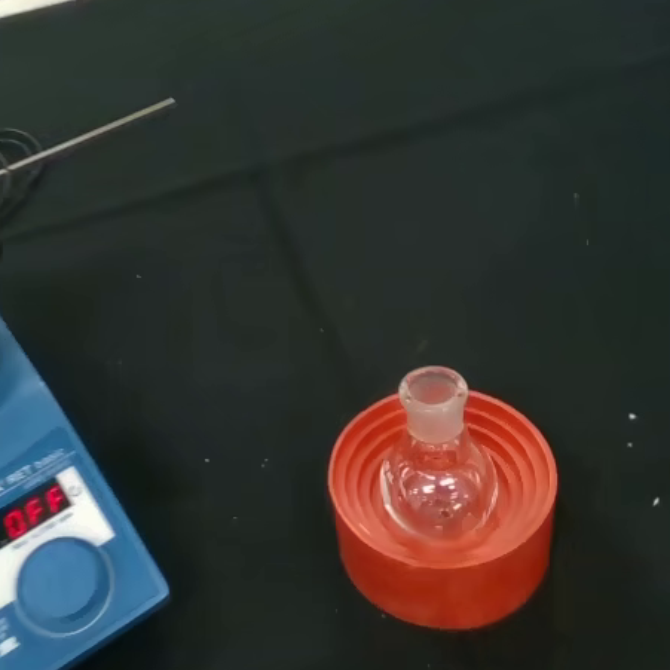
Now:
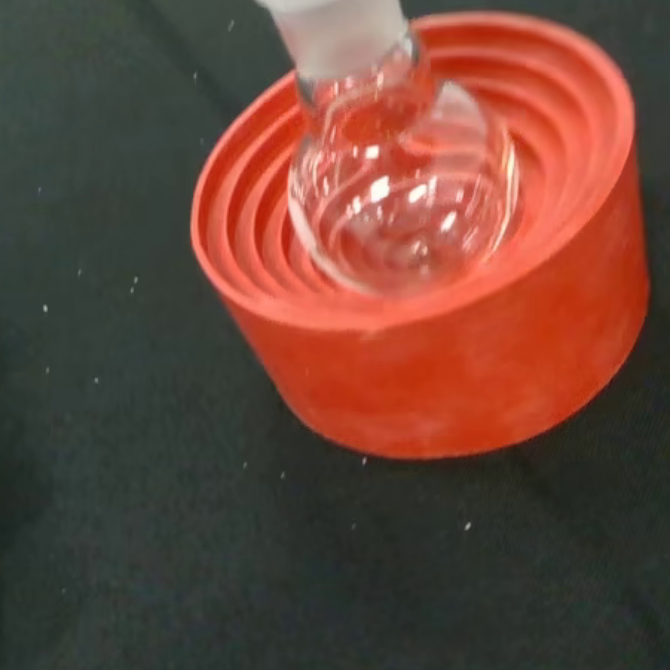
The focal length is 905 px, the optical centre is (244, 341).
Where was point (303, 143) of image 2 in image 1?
[397, 451]
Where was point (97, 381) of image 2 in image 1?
[236, 518]
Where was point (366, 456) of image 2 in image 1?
[384, 613]
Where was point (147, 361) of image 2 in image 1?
[268, 517]
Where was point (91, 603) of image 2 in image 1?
[222, 651]
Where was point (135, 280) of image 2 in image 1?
[266, 460]
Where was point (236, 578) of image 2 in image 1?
[304, 659]
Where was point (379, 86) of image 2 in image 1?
[444, 450]
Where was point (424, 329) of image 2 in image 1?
[436, 572]
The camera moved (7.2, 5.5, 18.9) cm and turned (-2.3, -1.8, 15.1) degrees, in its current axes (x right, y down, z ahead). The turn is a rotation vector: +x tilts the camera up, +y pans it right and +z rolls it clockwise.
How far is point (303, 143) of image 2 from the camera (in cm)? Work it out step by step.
Same point in image 1: (397, 451)
Lens distortion: small
Corrected for the turn = (397, 451) rotated by (2.3, 1.8, -15.1) degrees = (444, 368)
Disparity in y = 368 - 143 = 225 px
Pixels from centre = 368 - 341 = 27 px
Depth = (focal length · move down - pixels from centre · move ahead) / disparity = (905 · 5.5 - 27 · 18.9) / 225 = (4977.5 - 510.3) / 225 = 4467.2 / 225 = 19.9 cm
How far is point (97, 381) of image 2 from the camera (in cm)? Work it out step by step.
Same point in image 1: (236, 518)
Lens distortion: small
Corrected for the turn = (236, 518) rotated by (2.3, 1.8, -15.1) degrees = (305, 473)
Disparity in x = 305 - 97 = 208 px
Pixels from centre = 305 - 244 = 61 px
Depth = (focal length · move right - pixels from centre · move ahead) / disparity = (905 · 7.2 - 61 · 18.9) / 208 = (6516 - 1152.9) / 208 = 5363.1 / 208 = 25.8 cm
